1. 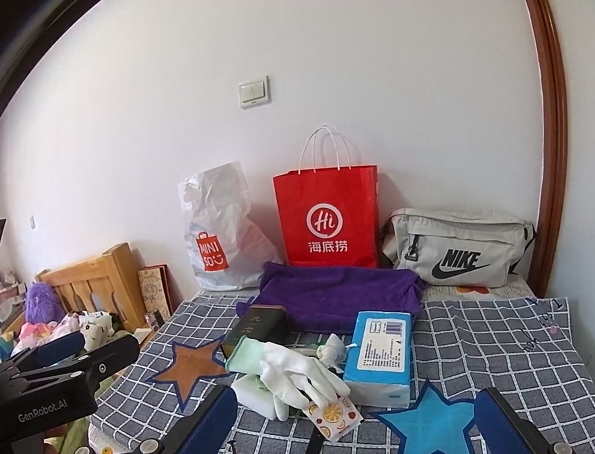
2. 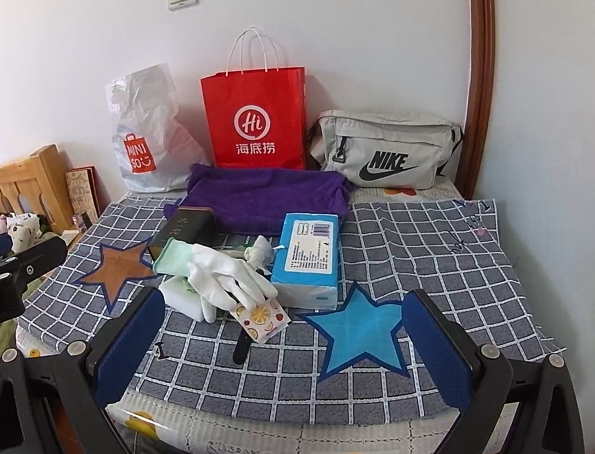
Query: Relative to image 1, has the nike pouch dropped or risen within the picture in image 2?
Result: risen
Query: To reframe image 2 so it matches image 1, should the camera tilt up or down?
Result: up
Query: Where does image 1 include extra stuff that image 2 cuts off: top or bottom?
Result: top
